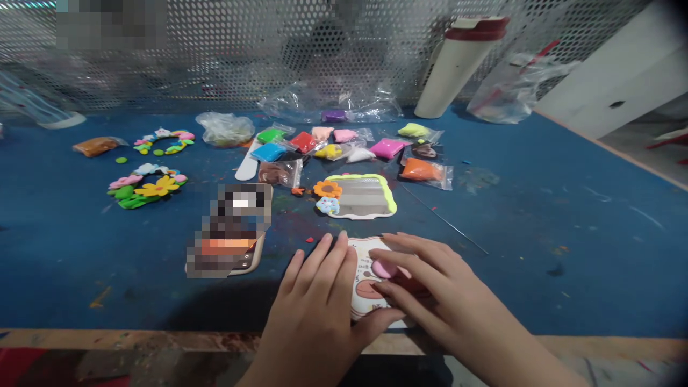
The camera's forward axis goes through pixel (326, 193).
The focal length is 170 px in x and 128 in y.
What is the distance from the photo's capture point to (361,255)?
0.196 m

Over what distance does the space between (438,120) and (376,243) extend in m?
0.438

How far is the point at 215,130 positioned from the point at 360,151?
0.290m

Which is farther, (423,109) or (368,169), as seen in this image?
(423,109)

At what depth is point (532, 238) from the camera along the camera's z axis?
21.1cm

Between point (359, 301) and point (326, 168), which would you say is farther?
point (326, 168)

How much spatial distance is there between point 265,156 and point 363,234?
24.5cm

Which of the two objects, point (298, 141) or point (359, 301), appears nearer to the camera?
point (359, 301)

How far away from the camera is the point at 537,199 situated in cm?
25.1

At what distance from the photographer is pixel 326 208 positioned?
0.747 feet

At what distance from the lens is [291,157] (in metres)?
0.294

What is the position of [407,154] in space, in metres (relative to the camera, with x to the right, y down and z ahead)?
(0.142, -0.090, 0.299)

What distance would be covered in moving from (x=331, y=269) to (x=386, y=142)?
0.301 meters

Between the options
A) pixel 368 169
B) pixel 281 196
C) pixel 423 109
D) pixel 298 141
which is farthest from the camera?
pixel 423 109

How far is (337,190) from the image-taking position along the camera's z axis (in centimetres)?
25.7

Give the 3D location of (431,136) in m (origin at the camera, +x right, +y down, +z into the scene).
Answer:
(0.213, -0.154, 0.346)

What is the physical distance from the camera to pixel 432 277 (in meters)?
0.138

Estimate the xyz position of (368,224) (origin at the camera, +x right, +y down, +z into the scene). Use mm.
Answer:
(56, 55, 228)

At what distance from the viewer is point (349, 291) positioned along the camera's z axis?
14.7cm

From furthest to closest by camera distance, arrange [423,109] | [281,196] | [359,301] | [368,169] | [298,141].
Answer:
[423,109] → [298,141] → [368,169] → [281,196] → [359,301]

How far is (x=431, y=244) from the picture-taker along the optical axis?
0.170 meters

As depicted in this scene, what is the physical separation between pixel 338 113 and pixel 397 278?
44.5 centimetres

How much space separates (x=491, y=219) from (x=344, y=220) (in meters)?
0.199
